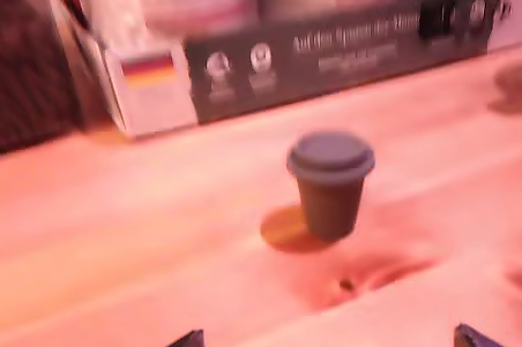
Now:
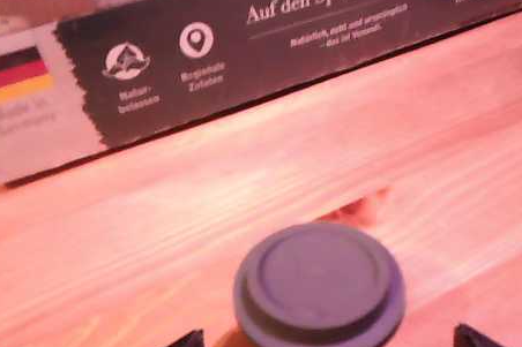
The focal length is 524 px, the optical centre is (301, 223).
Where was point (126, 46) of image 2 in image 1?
[219, 54]
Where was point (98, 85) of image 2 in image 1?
[200, 78]
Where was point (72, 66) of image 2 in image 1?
[187, 64]
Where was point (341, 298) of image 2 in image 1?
[341, 154]
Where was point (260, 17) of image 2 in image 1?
[300, 45]
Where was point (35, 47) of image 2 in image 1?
[169, 51]
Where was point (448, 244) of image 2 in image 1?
[412, 175]
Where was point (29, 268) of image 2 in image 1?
[154, 179]
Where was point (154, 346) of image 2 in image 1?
[232, 214]
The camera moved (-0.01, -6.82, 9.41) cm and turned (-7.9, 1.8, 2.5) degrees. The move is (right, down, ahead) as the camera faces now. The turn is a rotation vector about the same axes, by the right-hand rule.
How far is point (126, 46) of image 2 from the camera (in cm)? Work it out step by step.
Same point in image 1: (219, 54)
Lens distortion: small
Without the rotation = (219, 54) rotated by (7.9, -1.8, -2.5) degrees = (187, -27)
Disparity in y = -27 - 46 = -73 px
Pixels from centre = -27 - 223 = -250 px
Depth = (focal length * move down - pixels from centre * move ahead) / disparity = (524 * (-6.82) - (-250) * 9.41) / (-73) = (-3573.68 - (-2352.5)) / (-73) = -1221.18 / (-73) = 16.7 cm
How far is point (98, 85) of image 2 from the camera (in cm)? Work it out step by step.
Same point in image 1: (200, 78)
Lens distortion: small
Without the rotation = (200, 78) rotated by (7.9, -1.8, -2.5) degrees = (169, 1)
Disparity in y = 1 - 85 = -84 px
Pixels from centre = 1 - 223 = -222 px
Depth = (focal length * move down - pixels from centre * move ahead) / disparity = (524 * (-6.82) - (-222) * 9.41) / (-84) = (-3573.68 - (-2089.02)) / (-84) = -1484.66 / (-84) = 17.7 cm
